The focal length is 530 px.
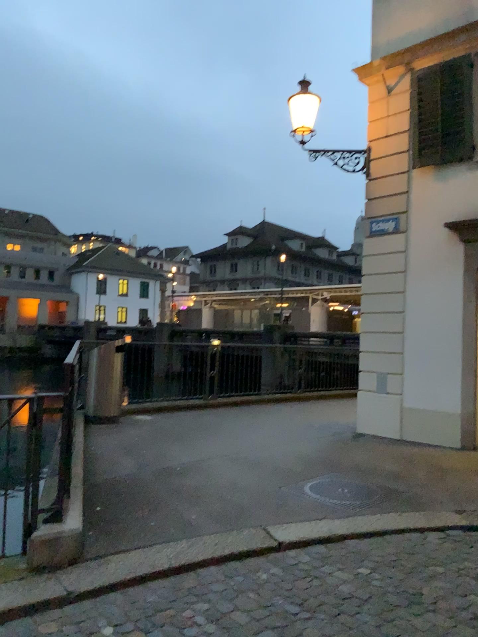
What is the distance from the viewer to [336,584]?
293 centimetres

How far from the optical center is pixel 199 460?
489cm

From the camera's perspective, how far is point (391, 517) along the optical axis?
13.2 ft

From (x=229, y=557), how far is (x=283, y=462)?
5.39ft

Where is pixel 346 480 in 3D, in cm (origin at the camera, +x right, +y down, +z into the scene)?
(95, 149, 467)

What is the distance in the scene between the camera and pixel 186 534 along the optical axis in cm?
354

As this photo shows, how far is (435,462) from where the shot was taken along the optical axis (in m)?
4.93

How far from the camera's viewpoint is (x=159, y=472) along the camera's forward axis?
462 cm

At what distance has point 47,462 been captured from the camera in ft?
10.9

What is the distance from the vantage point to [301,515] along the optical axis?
4.16 metres

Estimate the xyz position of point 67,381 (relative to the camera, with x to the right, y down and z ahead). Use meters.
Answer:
(-1.09, 0.44, 3.37)

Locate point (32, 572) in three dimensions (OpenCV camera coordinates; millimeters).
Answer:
(-1202, 1525, 3090)

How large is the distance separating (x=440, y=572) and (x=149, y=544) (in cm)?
177

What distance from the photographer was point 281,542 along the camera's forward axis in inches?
137

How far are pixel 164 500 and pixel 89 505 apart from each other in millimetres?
576
